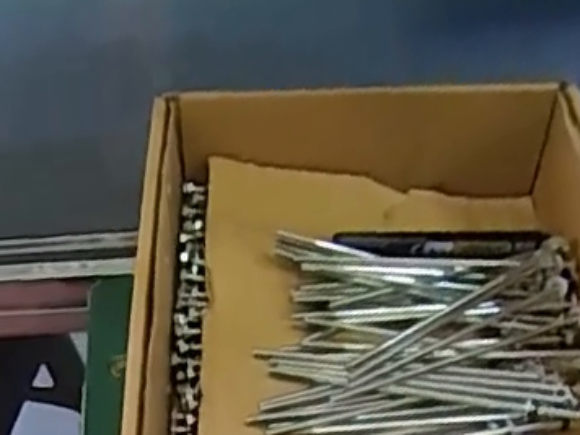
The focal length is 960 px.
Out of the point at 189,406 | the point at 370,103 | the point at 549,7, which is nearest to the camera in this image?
the point at 189,406

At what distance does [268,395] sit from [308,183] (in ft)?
0.625

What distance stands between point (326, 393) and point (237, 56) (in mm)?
573

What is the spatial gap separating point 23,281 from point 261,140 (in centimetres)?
18.8

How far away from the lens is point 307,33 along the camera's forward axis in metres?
1.054

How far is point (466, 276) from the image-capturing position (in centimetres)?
58.8

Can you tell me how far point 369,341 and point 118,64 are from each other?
42.9cm

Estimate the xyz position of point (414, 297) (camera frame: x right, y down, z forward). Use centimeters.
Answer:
(7.1, 4.7, 57.0)

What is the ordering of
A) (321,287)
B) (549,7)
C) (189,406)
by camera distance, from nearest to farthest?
(189,406) → (321,287) → (549,7)

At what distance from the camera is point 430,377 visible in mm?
530

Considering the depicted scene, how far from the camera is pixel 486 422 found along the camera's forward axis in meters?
0.516

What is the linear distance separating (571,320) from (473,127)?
0.150 meters

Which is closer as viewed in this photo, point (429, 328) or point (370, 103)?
point (429, 328)

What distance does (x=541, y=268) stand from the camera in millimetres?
593

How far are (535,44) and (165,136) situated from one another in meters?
0.726

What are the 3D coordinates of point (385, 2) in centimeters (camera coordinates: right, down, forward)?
(9.8, -22.7, 108.2)

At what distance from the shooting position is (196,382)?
52.3cm

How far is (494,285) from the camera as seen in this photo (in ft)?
1.908

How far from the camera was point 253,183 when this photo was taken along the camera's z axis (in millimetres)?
646

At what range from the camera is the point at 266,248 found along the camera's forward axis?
1.986 ft

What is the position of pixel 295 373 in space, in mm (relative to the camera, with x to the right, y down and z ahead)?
(3, 86, 526)

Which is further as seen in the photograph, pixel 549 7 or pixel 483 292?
pixel 549 7

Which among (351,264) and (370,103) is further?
(370,103)
